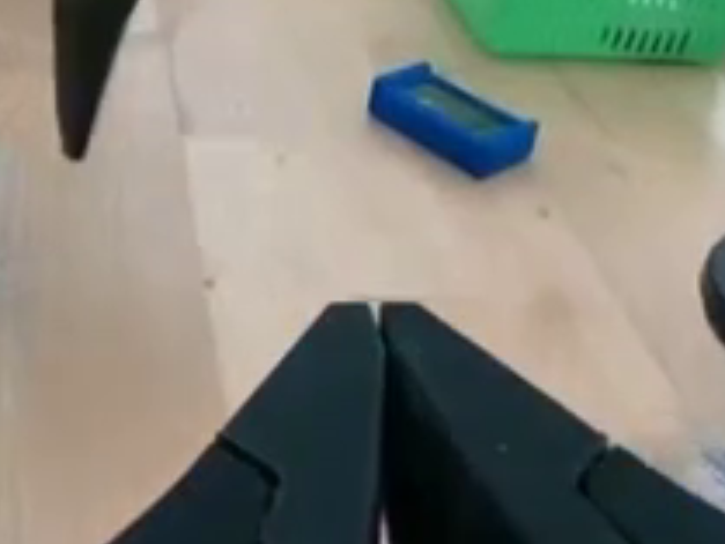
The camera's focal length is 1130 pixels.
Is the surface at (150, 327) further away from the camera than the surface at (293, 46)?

No.

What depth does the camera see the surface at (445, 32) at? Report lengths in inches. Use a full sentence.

From the lens, the surface at (445, 32) is about 21.8 inches away.

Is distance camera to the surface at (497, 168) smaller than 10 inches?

No.

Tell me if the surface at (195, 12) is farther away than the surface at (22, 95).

Yes.

